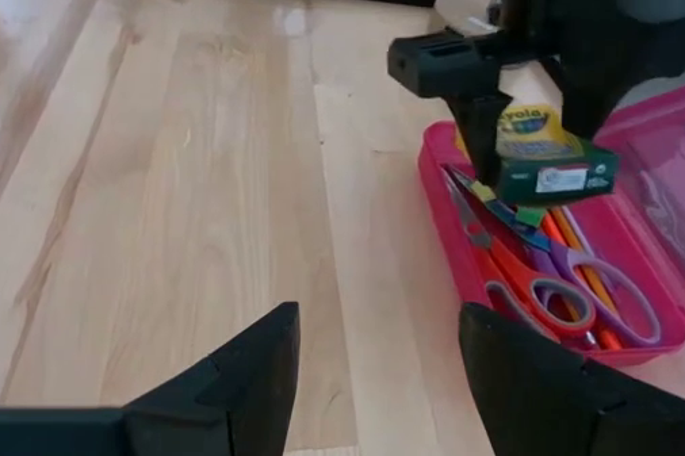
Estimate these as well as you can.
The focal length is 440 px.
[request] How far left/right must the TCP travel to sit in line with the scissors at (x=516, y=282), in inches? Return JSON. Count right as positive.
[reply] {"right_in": 4.6}
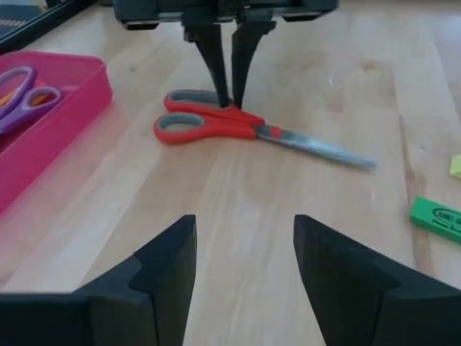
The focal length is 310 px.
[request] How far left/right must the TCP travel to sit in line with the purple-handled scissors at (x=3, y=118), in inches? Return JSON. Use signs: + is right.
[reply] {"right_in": -8.4}
